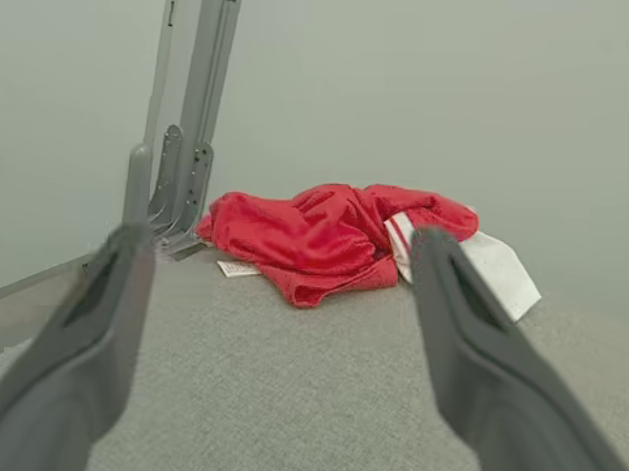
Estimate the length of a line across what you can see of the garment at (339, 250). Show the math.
True size ≈ 8.3 cm
Edges: (334, 183), (343, 290)
Size in pixels = √((343 - 334)² + (290 - 183)²) = 107 px
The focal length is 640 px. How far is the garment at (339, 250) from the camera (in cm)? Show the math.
Depth = focal length × true size / size in pixels = 640 × 8.3 / 107 = 49.6 cm
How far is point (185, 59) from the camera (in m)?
0.972
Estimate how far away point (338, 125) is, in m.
0.929
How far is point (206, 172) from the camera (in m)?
1.071
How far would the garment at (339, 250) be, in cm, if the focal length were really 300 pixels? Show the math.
Depth = focal length × true size / size in pixels = 300 × 8.3 / 107 = 23.3 cm
